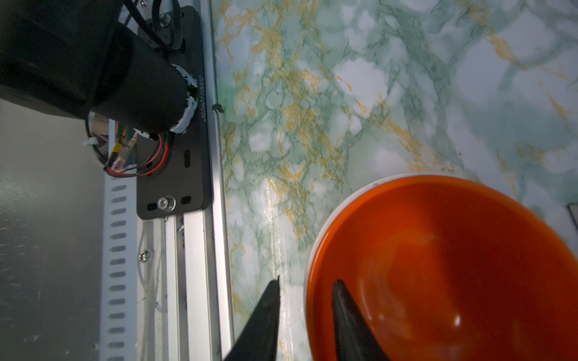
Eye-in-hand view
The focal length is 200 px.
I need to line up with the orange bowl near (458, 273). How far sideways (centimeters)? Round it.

right by 10 centimeters

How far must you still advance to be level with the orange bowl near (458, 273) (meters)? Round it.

around 0.02 meters

